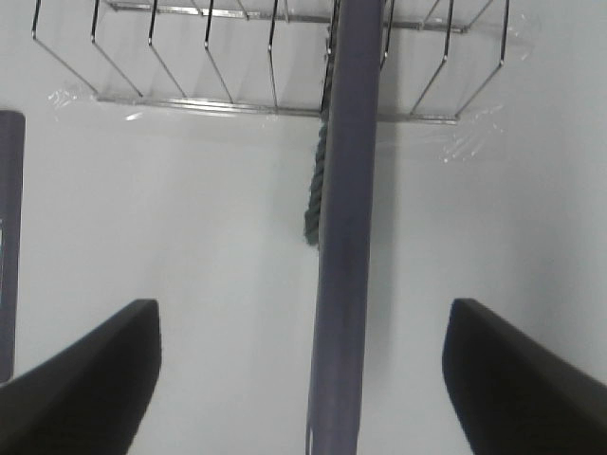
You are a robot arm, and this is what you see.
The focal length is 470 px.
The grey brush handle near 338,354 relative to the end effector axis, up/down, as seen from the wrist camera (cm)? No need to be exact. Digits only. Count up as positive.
-9
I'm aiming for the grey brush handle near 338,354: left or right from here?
right
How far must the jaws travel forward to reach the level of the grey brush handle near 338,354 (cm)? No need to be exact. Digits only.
10
